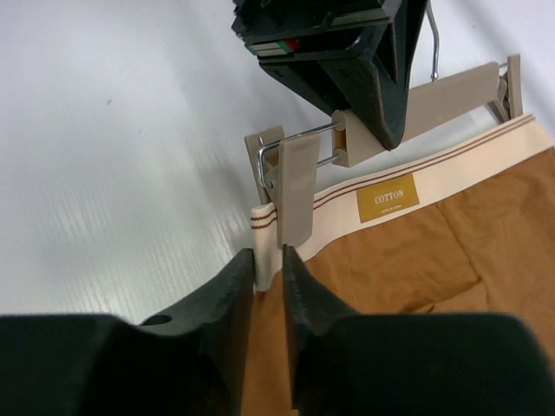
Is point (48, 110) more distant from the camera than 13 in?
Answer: No
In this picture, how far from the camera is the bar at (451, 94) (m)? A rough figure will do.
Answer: Approx. 0.22 m
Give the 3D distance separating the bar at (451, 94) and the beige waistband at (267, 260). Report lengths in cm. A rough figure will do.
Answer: Approx. 16 cm
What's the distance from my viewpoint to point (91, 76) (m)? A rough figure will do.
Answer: Approx. 0.26 m
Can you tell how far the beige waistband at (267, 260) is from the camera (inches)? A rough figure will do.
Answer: Approx. 7 in
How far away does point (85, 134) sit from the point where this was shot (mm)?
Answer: Approx. 240 mm
